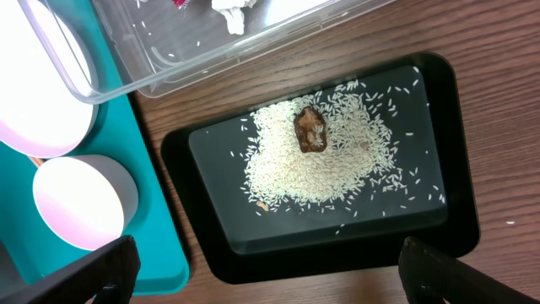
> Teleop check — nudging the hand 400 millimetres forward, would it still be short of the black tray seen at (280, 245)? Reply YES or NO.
NO
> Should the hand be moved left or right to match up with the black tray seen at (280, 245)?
Right
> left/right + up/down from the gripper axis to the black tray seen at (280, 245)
Right by 14 millimetres and down by 168 millimetres
